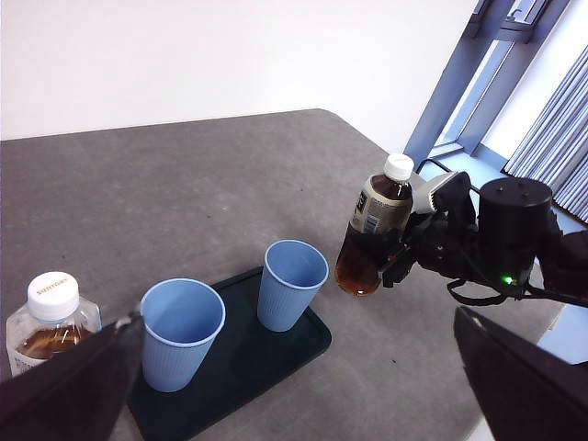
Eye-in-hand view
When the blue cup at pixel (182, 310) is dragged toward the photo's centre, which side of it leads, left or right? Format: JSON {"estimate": "right"}
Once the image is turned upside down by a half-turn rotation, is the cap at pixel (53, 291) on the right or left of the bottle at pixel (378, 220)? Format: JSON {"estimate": "right"}
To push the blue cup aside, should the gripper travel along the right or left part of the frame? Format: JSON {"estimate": "left"}
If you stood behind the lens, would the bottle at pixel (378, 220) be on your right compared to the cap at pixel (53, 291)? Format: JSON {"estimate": "yes"}
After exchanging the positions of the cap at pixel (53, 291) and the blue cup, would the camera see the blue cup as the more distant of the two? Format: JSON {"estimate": "no"}
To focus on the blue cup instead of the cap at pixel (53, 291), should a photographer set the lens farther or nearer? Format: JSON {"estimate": "farther"}
